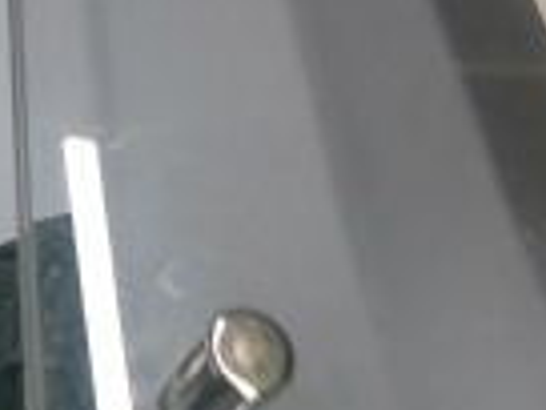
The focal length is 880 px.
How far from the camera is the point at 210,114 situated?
17.9 cm

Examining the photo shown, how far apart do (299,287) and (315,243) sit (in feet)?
0.034

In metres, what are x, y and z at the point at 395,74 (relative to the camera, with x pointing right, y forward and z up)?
(0.028, 0.200, 0.030)

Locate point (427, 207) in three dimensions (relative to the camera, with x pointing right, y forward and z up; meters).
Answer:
(0.032, 0.181, 0.000)

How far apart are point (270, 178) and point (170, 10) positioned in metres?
0.047

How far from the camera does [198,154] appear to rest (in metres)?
0.173

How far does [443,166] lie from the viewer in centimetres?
18.8

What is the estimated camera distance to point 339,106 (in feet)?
0.622

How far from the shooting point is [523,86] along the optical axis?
209 mm

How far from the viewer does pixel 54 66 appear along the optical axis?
17.5 centimetres

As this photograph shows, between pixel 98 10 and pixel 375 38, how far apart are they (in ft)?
0.207

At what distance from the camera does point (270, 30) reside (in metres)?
0.197

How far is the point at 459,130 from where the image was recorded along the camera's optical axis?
19.5 centimetres

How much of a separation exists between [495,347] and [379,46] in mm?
77

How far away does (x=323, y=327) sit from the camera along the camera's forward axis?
6.26 inches

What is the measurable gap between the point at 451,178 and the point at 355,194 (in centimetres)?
2.4

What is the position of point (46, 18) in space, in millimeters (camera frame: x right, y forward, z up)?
(-46, 182, 38)
